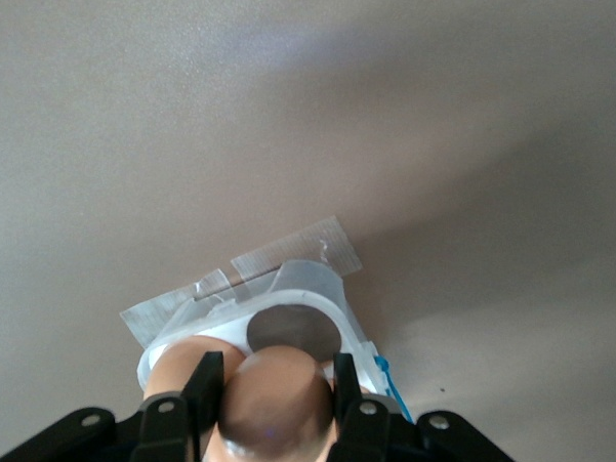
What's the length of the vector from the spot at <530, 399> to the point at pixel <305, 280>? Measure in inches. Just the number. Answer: 5.8
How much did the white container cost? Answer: Can't tell from the photo.
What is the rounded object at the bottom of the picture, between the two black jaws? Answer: It is a brown egg.
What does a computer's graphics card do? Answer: It processes and produces the images shown on the screen.
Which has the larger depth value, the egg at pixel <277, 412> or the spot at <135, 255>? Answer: spot at <135, 255>
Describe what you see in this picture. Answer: A black gripper reaches in from the bottom edge, with a brown egg between its jaws. Behind it is a white plastic container with clear tape stuck along its far side, and another brown egg is visible to the left. Everything sits on a plain greyish-beige surface, with a soft shadow to the right.
